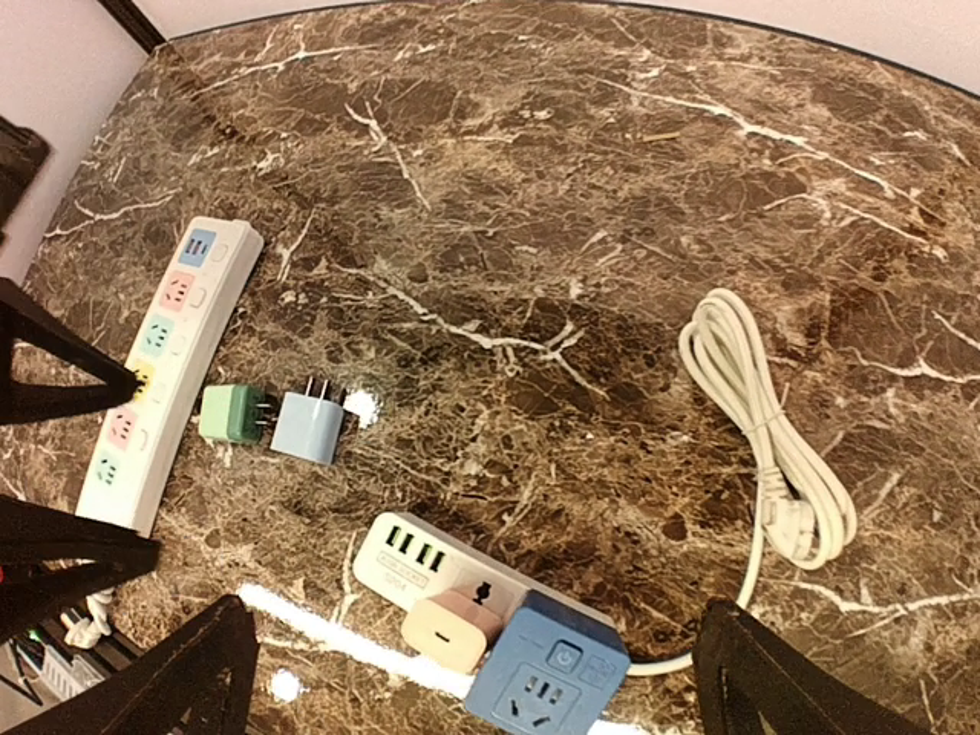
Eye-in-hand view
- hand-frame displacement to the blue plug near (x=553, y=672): Right 3.4 cm, down 12.3 cm, forward 6.5 cm
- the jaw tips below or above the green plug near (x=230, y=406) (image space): Below
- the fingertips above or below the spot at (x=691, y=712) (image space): Above
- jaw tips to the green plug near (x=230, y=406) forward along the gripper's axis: 24.5 cm
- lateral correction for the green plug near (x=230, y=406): Left
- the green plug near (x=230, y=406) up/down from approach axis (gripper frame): Down 9.0 cm
